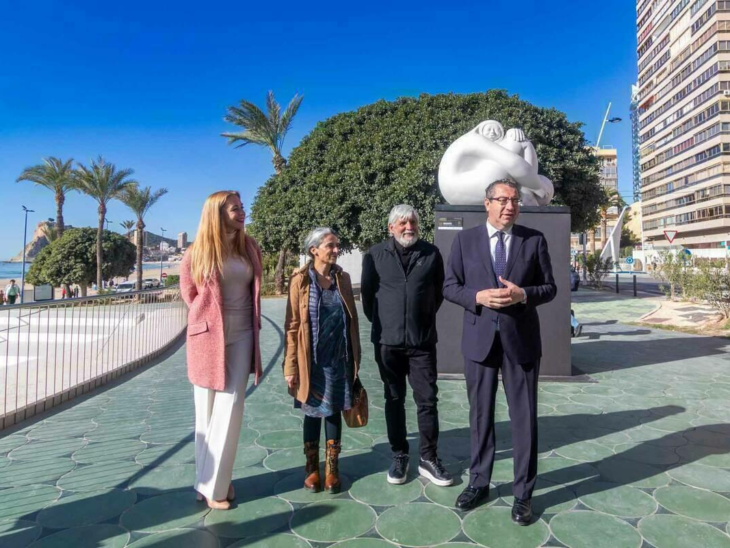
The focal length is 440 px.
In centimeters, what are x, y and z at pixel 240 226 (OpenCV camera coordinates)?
(-71, -27, 255)

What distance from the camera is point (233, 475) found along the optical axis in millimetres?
2925

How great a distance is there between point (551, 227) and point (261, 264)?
364 centimetres

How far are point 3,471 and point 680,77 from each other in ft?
240

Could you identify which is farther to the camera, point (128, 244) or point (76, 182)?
point (128, 244)

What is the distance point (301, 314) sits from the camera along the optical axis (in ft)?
8.36

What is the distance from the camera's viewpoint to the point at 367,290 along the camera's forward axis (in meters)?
2.85

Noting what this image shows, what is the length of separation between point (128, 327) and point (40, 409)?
10.2ft

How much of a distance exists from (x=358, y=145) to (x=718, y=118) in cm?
5217

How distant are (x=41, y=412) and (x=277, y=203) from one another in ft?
49.6

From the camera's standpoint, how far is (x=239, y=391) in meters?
2.49

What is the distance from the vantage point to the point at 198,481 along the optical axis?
8.35 ft

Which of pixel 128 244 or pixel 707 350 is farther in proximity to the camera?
pixel 128 244

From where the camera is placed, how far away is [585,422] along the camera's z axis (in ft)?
12.6

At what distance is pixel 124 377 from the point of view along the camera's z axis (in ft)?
20.2

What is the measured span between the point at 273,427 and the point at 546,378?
3208 mm

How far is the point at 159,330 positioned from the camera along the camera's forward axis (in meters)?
8.43

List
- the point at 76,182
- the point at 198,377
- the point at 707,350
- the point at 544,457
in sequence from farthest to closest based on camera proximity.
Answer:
the point at 76,182 → the point at 707,350 → the point at 544,457 → the point at 198,377

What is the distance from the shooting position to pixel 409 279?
2.70 metres

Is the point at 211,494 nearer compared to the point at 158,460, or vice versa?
the point at 211,494

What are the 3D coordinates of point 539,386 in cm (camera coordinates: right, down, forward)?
(199, 128, 497)

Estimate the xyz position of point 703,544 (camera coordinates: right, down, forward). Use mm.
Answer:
(1641, 1306, 2091)

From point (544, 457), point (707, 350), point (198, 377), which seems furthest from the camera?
point (707, 350)
